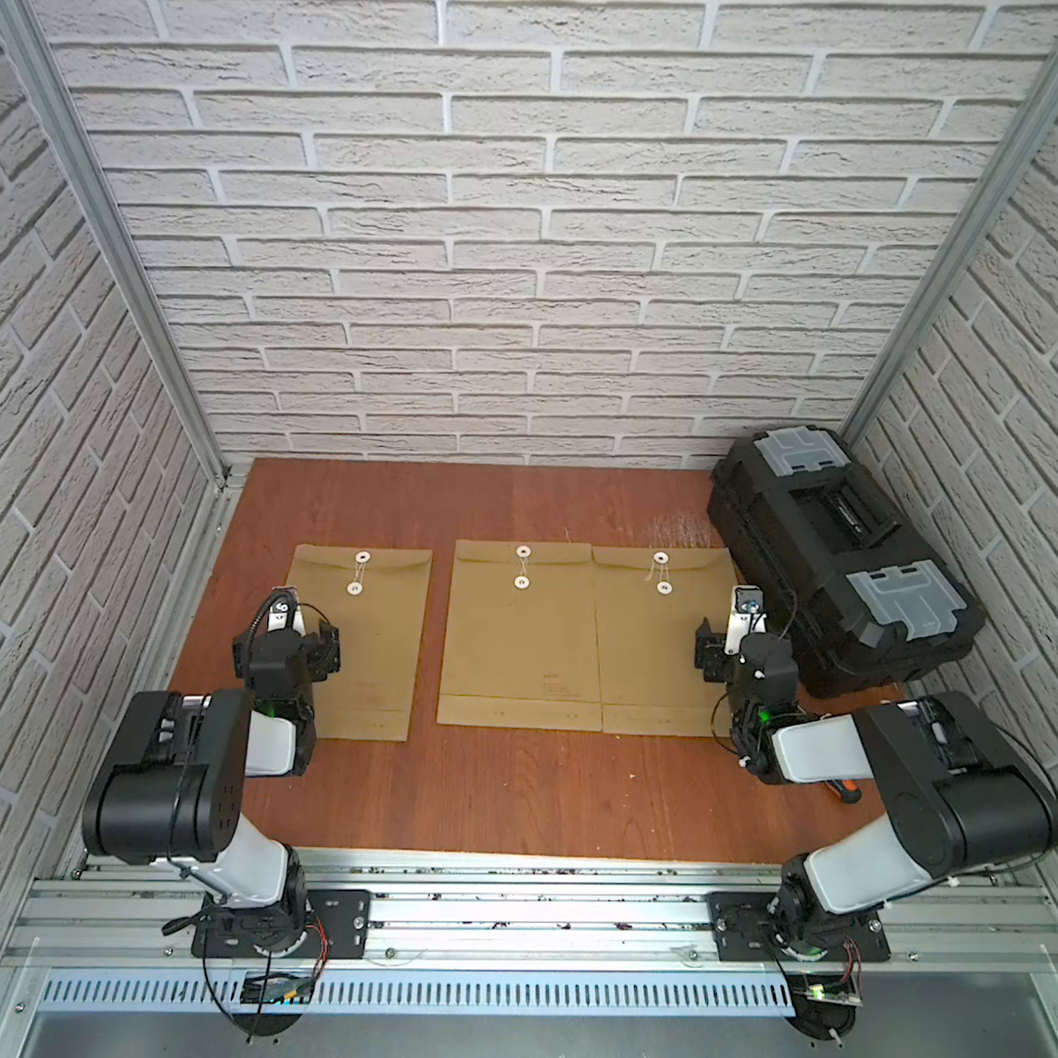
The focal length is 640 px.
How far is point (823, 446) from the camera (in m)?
1.03
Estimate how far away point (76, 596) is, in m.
0.85
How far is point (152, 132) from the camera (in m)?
0.82
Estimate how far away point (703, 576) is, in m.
1.08
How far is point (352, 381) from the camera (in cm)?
111.9
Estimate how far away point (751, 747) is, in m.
0.72
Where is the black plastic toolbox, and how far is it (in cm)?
(803, 525), 93.9 cm
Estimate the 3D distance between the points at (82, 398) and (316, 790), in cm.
61.2
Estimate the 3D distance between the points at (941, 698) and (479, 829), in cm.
55.3
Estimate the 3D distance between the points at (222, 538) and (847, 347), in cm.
112.2
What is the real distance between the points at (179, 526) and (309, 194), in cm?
60.2
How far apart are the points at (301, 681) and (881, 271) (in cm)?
100.9
